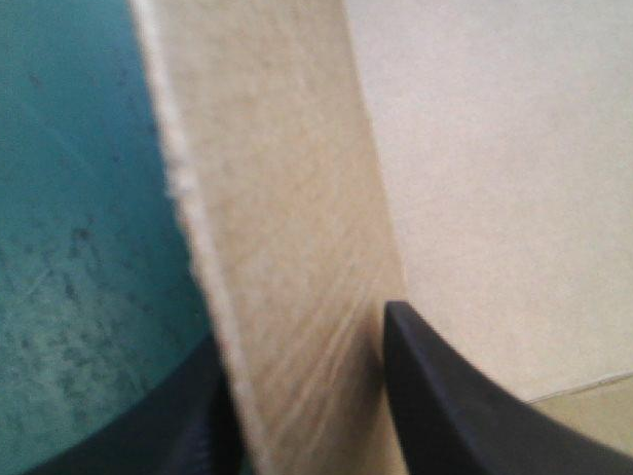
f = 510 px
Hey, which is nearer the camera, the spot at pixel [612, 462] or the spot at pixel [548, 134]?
The spot at pixel [612, 462].

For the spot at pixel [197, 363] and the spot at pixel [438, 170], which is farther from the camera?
The spot at pixel [438, 170].

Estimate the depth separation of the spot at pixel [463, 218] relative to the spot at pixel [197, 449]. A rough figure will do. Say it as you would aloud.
Four inches.

